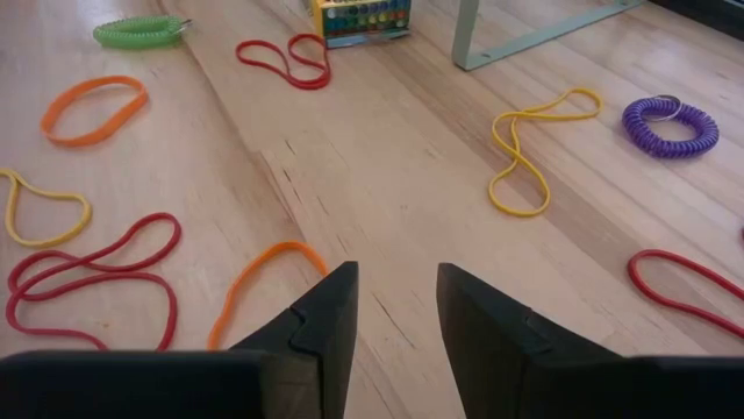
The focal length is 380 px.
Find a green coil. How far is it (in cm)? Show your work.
Pixel: (154, 30)
Edges: (93, 32), (179, 32)
Size in the image = 179 − 93 = 86 px
Actual size ≈ 6.3 cm
Distance from the camera = focal length × actual size ÷ size in the image = 380 × 6.3 ÷ 86 = 27.8 cm
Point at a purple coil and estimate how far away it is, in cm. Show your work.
Pixel: (655, 106)
Edges: (626, 128), (717, 128)
Size in the image = 717 − 626 = 91 px
Actual size ≈ 5.3 cm
Distance from the camera = focal length × actual size ÷ size in the image = 380 × 5.3 ÷ 91 = 22.1 cm
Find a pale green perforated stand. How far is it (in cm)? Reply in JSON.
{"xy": [469, 59], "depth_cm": 27.7}
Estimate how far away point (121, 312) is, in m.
0.158
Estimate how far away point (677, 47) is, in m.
0.298
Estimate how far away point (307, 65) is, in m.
0.272
